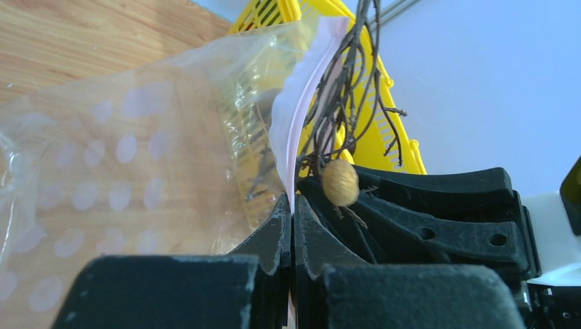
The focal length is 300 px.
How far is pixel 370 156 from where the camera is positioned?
25.94 inches

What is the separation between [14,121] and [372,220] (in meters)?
0.390

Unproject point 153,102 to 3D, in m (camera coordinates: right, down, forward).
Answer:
(-0.188, -0.086, 0.388)

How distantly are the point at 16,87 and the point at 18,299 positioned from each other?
230 mm

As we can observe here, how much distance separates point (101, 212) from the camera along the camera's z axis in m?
0.340

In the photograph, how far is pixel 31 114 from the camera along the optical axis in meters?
0.330

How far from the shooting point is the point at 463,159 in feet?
2.332

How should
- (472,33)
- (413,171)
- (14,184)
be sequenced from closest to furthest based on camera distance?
(14,184) < (413,171) < (472,33)

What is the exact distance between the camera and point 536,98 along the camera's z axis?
629 millimetres

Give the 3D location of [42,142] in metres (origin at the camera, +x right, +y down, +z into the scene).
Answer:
(-0.288, -0.028, 0.332)

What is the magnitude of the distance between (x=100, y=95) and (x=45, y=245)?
19.0 centimetres

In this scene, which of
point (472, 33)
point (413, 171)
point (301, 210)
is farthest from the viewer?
point (472, 33)

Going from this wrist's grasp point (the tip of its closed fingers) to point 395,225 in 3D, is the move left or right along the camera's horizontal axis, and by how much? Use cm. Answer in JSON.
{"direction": "right", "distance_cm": 5.6}

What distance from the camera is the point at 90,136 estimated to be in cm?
35.6

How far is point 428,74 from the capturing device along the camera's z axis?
2.520 ft

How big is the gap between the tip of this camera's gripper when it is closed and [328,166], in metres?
0.037

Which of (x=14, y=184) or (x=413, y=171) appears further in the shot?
(x=413, y=171)

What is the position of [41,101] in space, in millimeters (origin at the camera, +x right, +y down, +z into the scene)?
(-297, -76, 341)

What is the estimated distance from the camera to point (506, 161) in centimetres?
65.8

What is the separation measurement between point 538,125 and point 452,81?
8.18 inches

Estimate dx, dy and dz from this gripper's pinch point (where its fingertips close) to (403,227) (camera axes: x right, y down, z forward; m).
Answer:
(0.060, 0.015, 0.011)

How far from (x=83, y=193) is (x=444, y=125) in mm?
750

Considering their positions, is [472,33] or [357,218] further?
[472,33]

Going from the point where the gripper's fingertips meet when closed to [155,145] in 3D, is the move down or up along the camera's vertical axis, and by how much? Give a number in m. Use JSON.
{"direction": "up", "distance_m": 0.045}

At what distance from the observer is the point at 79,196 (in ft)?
1.098

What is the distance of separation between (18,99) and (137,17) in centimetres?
24.9
